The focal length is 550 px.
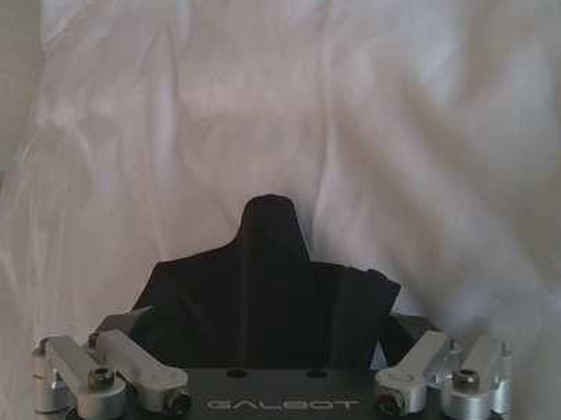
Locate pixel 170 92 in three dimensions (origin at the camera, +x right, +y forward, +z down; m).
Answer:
(-0.094, 0.456, -0.100)

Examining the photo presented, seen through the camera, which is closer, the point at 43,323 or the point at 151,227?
the point at 151,227

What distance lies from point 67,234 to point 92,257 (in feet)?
0.37

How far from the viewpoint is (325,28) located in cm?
26.9

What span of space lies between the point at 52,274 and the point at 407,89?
0.51 meters

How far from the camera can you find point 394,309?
0.22m

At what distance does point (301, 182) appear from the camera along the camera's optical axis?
27.5 centimetres

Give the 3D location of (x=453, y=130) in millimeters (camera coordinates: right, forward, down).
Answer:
(63, 204, -29)

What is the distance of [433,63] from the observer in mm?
216

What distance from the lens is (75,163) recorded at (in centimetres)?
66.8

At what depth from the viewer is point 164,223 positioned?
400 millimetres

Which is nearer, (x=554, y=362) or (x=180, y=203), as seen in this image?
(x=554, y=362)

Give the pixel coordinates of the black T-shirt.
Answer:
[269,269]

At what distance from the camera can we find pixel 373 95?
23.8cm

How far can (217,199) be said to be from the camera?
1.125 feet

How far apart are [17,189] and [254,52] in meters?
0.88

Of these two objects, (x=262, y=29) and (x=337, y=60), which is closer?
(x=337, y=60)

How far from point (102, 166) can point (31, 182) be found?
435 mm
